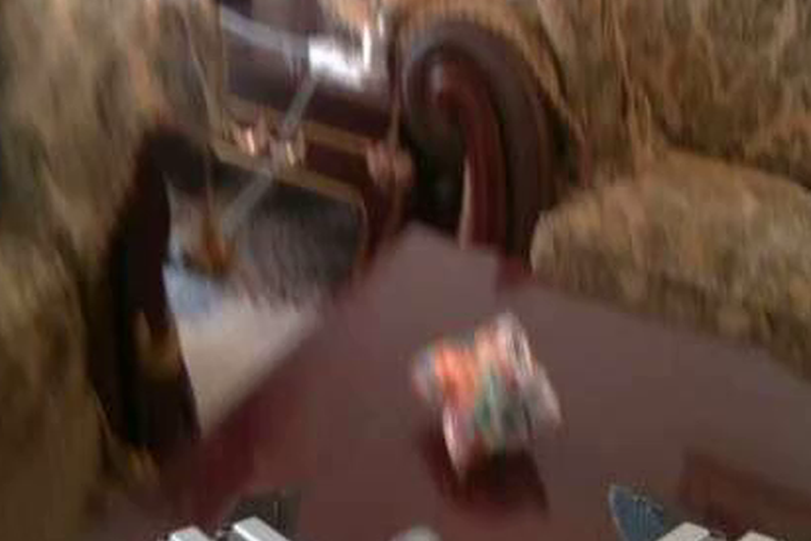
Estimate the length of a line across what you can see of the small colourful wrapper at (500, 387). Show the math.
True size ≈ 8.6 cm
Edges: (439, 418), (543, 366)
Apparent size = √((543 - 439)² + (418 - 366)²) = 116 px
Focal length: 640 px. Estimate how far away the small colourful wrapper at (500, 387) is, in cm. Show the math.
Distance from the camera = focal length · true size / apparent size = 640 · 8.6 / 116 = 47.4 cm
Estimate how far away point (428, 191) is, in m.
1.329
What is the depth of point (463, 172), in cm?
125.9
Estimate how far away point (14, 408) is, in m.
0.736
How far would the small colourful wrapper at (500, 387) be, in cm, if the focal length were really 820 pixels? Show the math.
Distance from the camera = focal length · true size / apparent size = 820 · 8.6 / 116 = 60.8 cm
